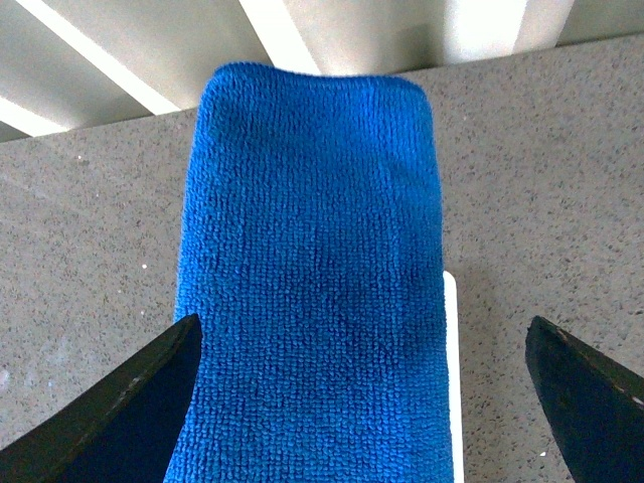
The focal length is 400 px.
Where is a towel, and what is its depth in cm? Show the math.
Pixel: (312, 251)
Edges: (178, 273), (442, 273)
Size in the image = 442 - 178 = 264 px
Actual size ~ 9.1 cm
Depth = focal length * actual size / size in the image = 400 * 9.1 / 264 = 13.8 cm
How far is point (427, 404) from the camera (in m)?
0.125
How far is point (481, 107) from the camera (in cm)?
30.6
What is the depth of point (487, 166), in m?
0.292
